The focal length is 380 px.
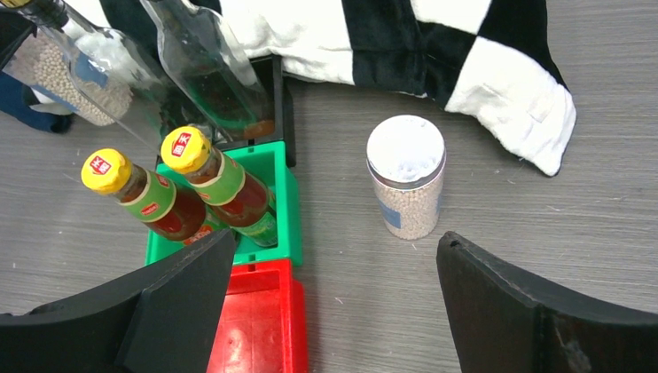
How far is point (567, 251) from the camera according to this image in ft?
1.19

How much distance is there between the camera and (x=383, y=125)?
28.9 centimetres

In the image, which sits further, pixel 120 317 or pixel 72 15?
pixel 72 15

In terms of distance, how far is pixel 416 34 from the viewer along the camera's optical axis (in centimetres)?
34.9

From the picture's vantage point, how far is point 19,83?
62.2 cm

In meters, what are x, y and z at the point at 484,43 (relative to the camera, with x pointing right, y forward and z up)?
(0.137, 0.333, 0.125)

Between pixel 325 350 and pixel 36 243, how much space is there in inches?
16.04

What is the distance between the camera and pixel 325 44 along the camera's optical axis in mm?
387

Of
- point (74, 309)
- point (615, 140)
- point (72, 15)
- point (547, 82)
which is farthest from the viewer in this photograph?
point (615, 140)

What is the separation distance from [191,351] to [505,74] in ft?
1.10

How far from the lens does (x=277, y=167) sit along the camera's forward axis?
1.234ft

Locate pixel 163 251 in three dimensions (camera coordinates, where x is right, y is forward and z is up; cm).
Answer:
(-18.0, 42.1, -7.1)

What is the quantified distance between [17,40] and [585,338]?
1.498 ft

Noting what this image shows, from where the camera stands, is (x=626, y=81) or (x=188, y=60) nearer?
(x=188, y=60)

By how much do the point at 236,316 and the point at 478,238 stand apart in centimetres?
26.5

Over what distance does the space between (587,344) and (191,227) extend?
0.34m

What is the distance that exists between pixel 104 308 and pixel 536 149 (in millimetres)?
389

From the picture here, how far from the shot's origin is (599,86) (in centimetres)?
42.0

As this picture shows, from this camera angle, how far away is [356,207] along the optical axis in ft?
1.40

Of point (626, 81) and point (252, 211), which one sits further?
point (626, 81)

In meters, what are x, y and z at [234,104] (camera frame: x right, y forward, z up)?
(-0.087, 0.359, 0.076)

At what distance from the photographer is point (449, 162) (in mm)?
425

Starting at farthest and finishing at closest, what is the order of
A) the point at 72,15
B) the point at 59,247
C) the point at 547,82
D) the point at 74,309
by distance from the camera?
the point at 59,247, the point at 547,82, the point at 72,15, the point at 74,309
